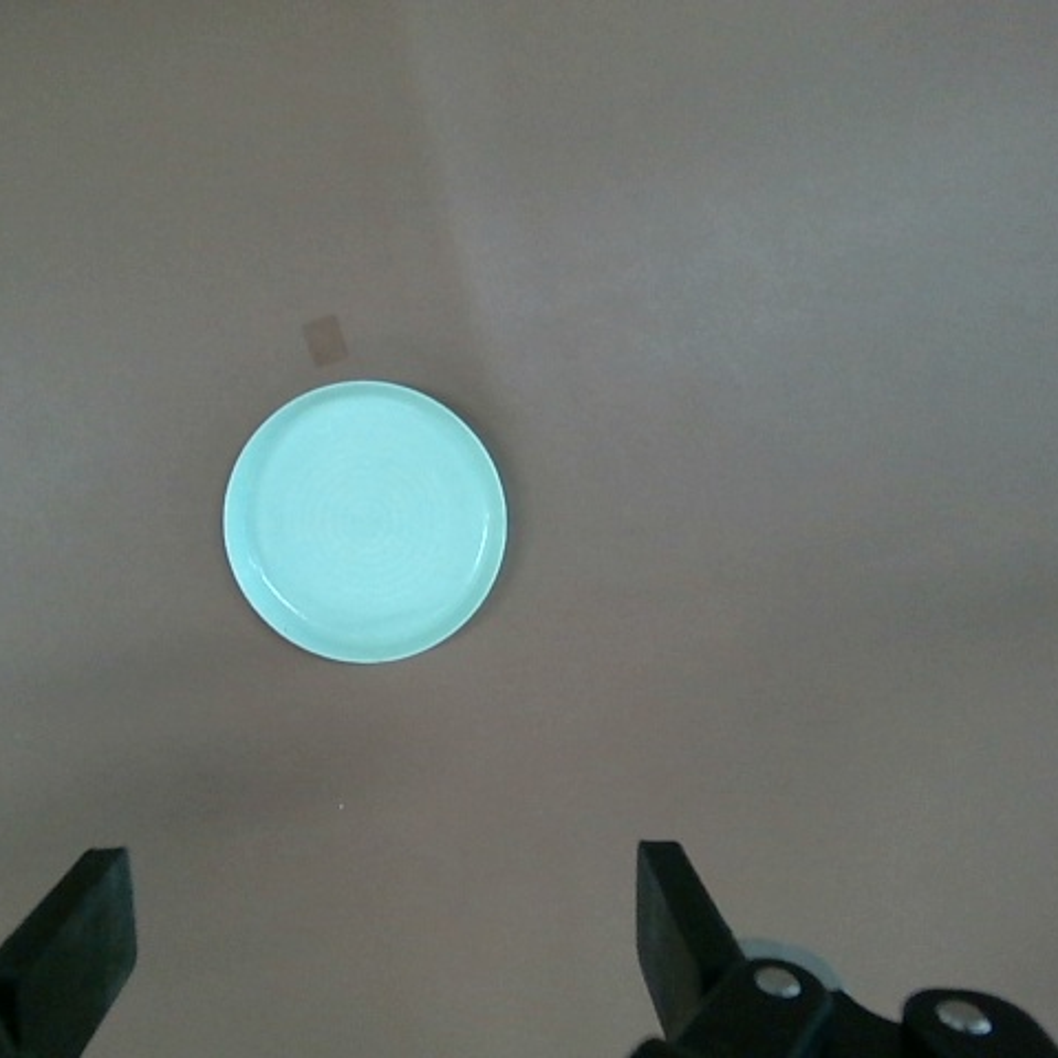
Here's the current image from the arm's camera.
- Set the gripper width for the pale green plate: how wide is it (cm)?
= 18.8
- For this image, determine the depth of the pale green plate. Give it in cm.
= 57.4
